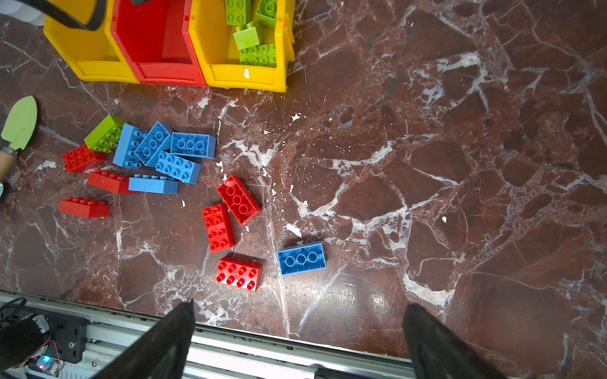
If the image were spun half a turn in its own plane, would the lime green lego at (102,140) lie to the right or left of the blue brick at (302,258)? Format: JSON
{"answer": "right"}
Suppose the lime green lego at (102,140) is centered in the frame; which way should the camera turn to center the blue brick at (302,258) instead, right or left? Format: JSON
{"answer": "right"}
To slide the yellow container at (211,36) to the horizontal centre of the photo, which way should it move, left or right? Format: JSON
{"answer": "right"}
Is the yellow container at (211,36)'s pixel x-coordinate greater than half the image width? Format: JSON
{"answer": "no"}
